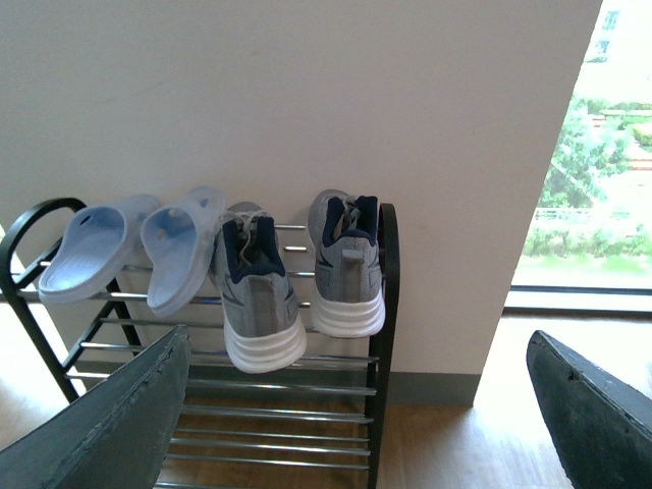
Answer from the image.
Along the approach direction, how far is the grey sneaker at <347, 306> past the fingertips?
Close to 26.3 cm.
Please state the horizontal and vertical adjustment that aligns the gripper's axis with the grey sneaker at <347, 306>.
The gripper should go 1.4 cm right and 19.5 cm down.
